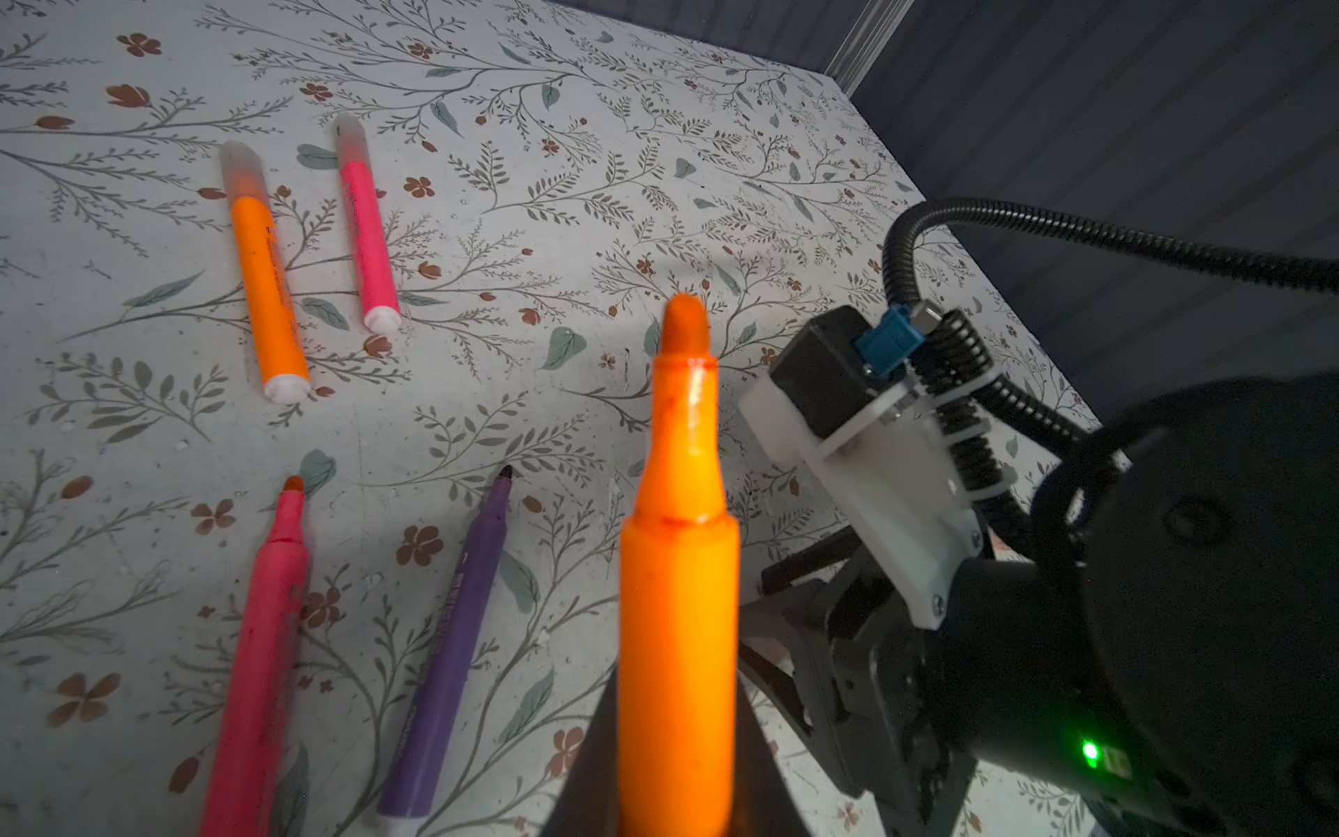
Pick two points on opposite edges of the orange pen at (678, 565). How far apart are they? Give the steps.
Real size ~ 1.4 cm
Edge pixels: (621, 565), (738, 567)
Size in the image = sqrt((738 - 621)**2 + (567 - 565)**2) = 117 px
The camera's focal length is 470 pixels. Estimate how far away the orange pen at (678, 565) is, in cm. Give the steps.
Distance = focal length * real size / size in the image = 470 * 1.4 / 117 = 5.6 cm
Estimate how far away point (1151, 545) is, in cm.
6.9
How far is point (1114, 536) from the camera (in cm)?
7.2
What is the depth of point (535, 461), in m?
0.229
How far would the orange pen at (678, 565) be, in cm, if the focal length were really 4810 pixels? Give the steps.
Distance = focal length * real size / size in the image = 4810 * 1.4 / 117 = 57.6 cm
